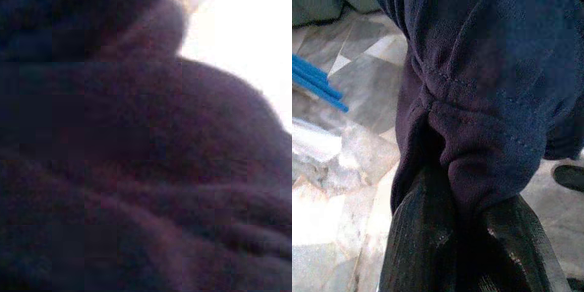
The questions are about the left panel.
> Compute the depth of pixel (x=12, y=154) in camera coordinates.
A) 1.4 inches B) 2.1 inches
B
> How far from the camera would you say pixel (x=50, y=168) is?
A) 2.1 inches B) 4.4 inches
A
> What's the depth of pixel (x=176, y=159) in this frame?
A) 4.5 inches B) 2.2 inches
B
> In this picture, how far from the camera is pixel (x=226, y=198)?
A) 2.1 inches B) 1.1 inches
A
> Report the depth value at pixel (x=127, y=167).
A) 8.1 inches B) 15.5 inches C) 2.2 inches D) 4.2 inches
C
